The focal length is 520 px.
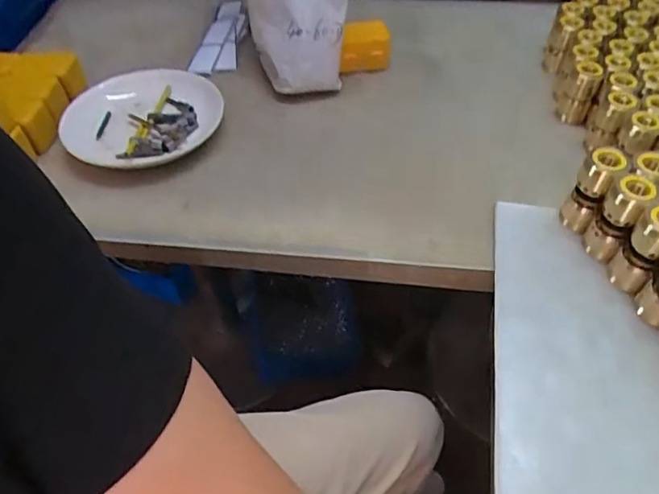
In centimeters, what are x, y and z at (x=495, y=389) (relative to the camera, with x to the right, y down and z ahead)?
(14.2, 12.1, 44.3)

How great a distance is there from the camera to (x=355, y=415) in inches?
24.96

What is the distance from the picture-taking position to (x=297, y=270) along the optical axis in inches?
23.24

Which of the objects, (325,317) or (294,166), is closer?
(294,166)

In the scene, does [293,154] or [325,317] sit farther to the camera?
[325,317]

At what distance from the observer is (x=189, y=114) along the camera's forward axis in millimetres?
678

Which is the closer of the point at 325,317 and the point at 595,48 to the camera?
the point at 595,48

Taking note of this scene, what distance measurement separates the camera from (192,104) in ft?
2.244

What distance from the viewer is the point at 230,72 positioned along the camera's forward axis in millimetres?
767

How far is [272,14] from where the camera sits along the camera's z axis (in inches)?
25.84

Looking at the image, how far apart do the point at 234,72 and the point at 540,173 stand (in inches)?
18.49

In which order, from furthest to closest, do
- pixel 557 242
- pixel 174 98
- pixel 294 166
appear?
pixel 174 98 > pixel 294 166 > pixel 557 242

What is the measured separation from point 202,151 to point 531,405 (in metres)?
0.455

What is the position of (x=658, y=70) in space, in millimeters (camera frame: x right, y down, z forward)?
(414, -222, 653)

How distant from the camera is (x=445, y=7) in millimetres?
896

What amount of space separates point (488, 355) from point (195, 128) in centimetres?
80.8

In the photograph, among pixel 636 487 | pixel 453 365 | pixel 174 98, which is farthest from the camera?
pixel 453 365

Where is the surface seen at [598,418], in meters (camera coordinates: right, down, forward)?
(0.218, 0.139, 0.421)

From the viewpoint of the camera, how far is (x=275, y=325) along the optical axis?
1276 mm

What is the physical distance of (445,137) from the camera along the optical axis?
2.608 feet

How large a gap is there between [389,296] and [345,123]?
0.509 m

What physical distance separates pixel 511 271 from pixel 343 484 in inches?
12.36

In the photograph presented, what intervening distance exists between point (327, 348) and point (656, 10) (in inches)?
36.21
